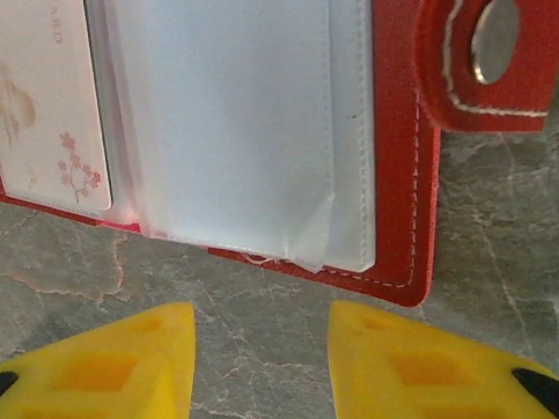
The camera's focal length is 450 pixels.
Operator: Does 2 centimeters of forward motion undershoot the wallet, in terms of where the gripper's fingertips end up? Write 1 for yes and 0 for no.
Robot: 1
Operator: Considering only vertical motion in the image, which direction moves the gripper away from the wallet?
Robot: Down.
